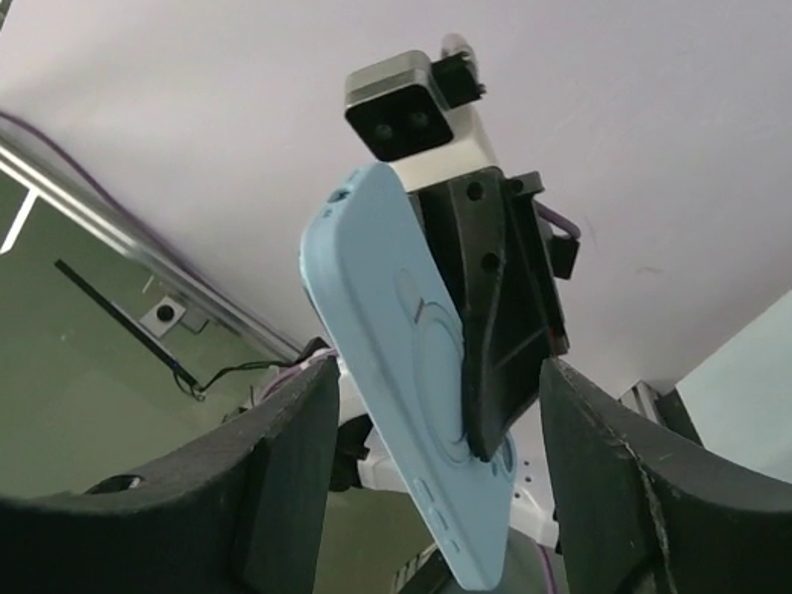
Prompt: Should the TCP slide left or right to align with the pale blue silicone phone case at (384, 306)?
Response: Left.

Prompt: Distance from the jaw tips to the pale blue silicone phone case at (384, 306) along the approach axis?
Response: Close to 2.8 cm.

